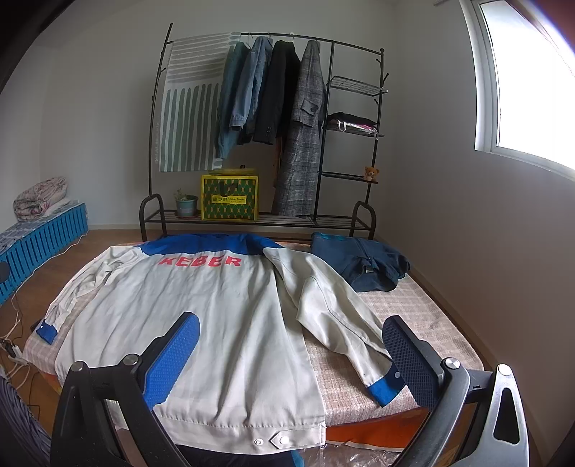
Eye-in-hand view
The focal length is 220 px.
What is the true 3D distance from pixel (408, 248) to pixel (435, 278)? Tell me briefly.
Around 34.9cm.
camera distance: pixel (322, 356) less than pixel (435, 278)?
Yes
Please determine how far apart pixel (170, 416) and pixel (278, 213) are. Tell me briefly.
Approximately 105.1cm.
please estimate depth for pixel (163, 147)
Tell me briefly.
Somewhere near 108.0cm.
